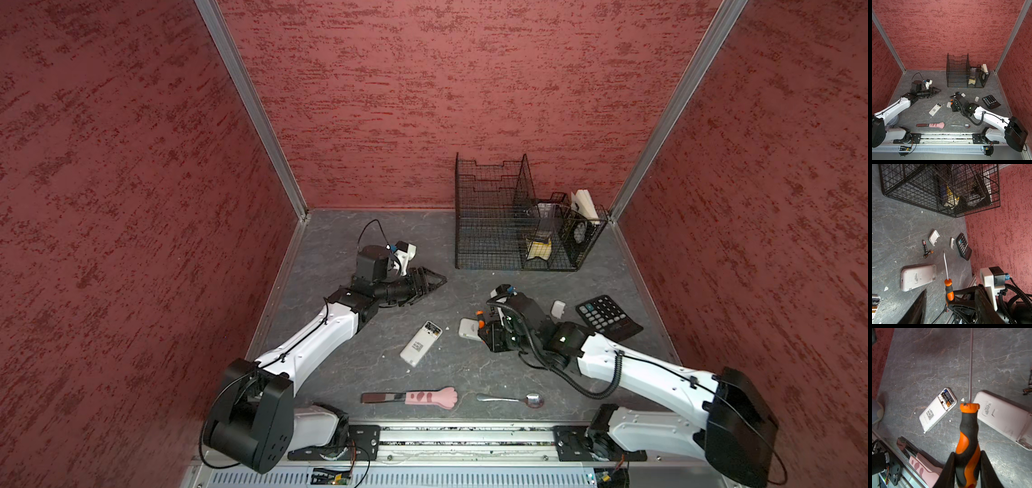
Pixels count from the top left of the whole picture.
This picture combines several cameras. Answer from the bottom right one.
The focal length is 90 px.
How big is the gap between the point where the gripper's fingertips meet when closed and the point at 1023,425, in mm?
115

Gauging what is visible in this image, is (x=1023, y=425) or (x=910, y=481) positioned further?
(x=910, y=481)

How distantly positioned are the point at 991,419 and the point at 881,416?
18.94 inches

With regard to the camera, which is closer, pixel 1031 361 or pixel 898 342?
pixel 1031 361

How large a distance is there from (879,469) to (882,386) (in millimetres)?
356

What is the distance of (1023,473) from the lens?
0.142 meters

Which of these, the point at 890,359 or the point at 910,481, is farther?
the point at 890,359

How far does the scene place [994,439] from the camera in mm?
175

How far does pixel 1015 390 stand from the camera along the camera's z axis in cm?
15.9

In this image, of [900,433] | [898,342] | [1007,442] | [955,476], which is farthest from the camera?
[898,342]

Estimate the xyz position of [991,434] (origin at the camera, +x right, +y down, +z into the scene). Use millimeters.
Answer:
(84, 52, 179)

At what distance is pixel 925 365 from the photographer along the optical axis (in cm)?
33.2

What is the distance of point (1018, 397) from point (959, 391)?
5.47 inches

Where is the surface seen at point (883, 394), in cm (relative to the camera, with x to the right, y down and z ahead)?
(-32.3, -6.1, 49.2)

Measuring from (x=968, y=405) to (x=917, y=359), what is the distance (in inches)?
14.16

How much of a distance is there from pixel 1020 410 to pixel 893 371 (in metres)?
0.523

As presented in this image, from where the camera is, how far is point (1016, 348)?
0.542ft

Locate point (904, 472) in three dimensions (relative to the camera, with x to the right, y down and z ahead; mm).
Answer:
(-155, 202, 334)

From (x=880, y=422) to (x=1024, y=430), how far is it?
0.563 meters

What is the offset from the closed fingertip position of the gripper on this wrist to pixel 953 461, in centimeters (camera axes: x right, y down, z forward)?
(-1.2, -0.5, -1.4)

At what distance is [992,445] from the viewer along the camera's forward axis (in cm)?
17.6

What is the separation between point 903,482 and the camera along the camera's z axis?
0.332 metres

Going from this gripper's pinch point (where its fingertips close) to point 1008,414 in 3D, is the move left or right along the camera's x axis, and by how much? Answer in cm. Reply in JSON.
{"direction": "right", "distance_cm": 8.9}

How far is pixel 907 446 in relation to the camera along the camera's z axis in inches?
12.74

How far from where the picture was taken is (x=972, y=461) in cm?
7.7

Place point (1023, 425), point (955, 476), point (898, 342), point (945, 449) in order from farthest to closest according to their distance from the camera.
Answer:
point (898, 342)
point (945, 449)
point (1023, 425)
point (955, 476)

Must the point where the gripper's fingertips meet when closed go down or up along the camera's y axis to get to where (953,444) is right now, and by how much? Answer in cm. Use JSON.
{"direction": "down", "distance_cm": 3.8}
